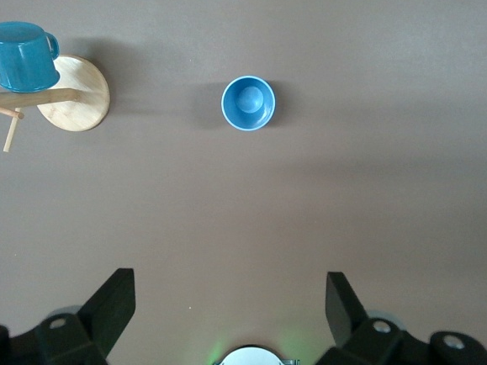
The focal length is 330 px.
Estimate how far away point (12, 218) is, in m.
0.634
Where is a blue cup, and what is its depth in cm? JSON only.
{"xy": [23, 50], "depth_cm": 40.5}
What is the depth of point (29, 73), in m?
0.421
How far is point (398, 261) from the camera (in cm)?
65.1
